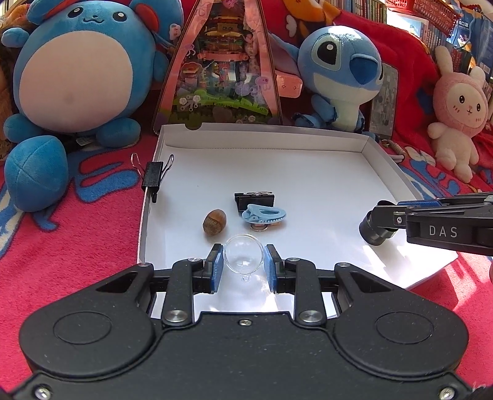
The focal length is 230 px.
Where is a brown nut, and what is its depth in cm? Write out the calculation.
Pixel: (214, 222)
Endpoints: (205, 232), (224, 212)
Span in the image = √((224 − 205)² + (232 − 212)²) = 28 px
True span ≈ 2.2 cm
Distance = focal length × true span ÷ span in the image = 230 × 2.2 ÷ 28 = 18.1 cm
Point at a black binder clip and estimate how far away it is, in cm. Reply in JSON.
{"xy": [154, 172], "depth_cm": 18.4}
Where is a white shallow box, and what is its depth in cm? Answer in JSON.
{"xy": [327, 178], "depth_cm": 27.0}
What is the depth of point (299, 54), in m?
0.28
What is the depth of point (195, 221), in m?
0.20
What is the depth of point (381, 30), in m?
0.31
